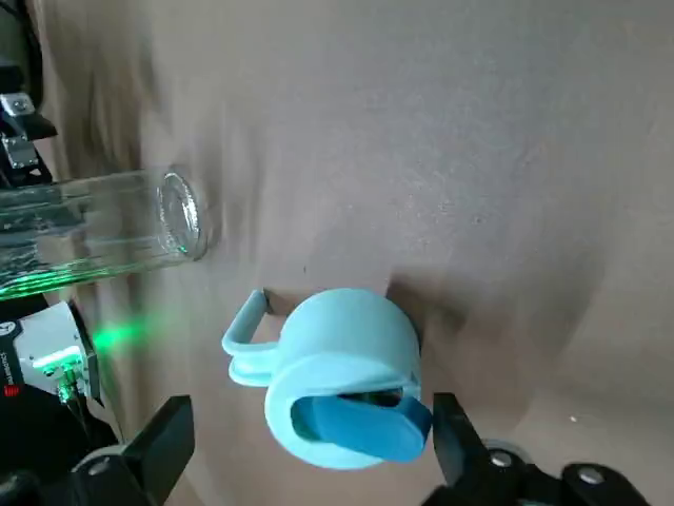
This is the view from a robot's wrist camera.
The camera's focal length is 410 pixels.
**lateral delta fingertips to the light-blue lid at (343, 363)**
Right: 10 mm.

